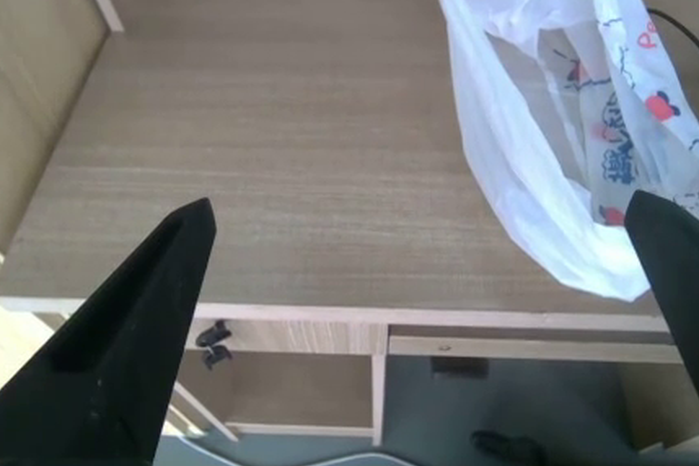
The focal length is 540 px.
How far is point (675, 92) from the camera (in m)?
0.451
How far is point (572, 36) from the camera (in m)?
0.542
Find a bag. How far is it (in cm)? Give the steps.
Pixel: (574, 127)
Edges: (466, 157), (670, 62)
Apparent size = √((670 - 466)² + (157 - 62)²) = 225 px
Physical size ≈ 19.8 cm
Depth = focal length × physical size / apparent size = 540 × 19.8 / 225 = 47.5 cm
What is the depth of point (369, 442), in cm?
101.4
